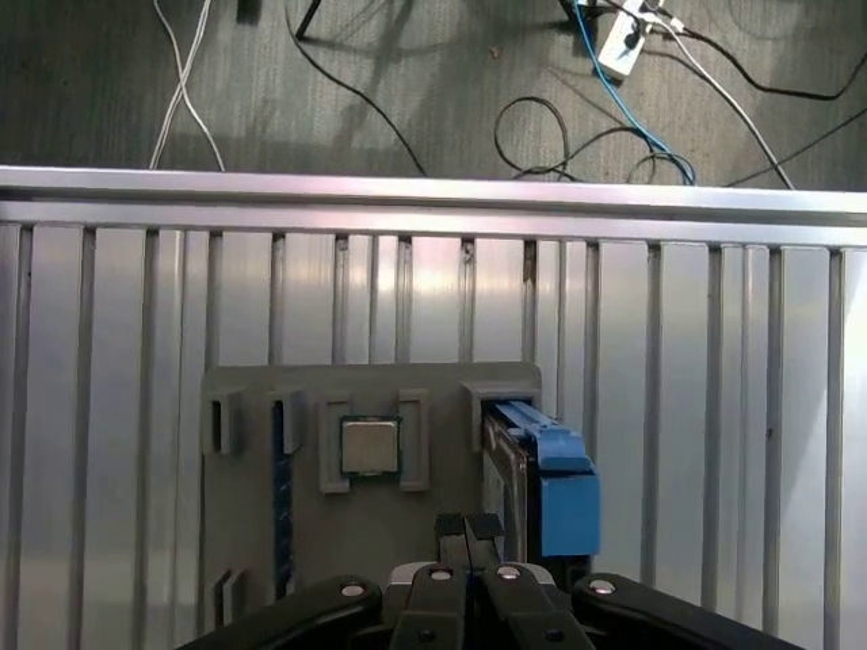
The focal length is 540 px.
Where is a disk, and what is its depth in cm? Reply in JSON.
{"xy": [510, 461], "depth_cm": 20.7}
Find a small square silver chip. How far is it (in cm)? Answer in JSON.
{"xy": [369, 443], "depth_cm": 31.6}
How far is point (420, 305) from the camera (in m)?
0.340
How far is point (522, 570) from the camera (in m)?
0.117
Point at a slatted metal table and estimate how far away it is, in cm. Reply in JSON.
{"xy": [706, 408], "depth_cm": 34.6}
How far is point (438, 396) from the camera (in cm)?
32.8
